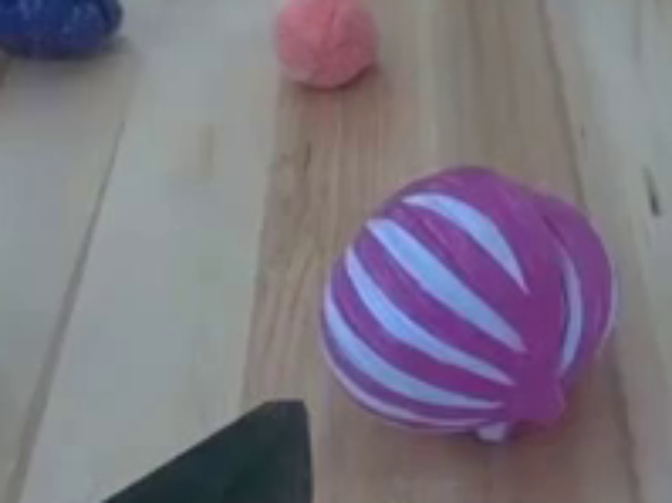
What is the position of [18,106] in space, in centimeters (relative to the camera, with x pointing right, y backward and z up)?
(-9.0, -33.6, 4.2)

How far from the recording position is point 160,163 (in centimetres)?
30.0

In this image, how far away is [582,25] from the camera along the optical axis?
0.30 m

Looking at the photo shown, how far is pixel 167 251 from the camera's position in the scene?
0.901ft

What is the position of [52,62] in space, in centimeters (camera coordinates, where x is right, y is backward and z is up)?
(-8.4, -34.9, 5.7)

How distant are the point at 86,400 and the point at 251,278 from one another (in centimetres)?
4.5

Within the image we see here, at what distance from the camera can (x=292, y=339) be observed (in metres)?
0.24

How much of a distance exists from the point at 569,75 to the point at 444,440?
0.12m

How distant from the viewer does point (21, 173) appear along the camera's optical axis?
0.31 m

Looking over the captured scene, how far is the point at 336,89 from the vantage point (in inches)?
12.05

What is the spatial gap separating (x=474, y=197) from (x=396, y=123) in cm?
10.5

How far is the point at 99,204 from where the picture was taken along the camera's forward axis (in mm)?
294

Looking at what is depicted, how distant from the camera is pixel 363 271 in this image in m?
0.19

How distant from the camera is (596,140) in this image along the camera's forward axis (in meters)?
0.27

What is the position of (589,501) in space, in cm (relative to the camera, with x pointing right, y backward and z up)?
(4.7, -19.7, -4.6)

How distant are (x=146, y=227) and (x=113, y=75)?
0.241ft

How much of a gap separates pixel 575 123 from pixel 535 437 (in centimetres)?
9.5
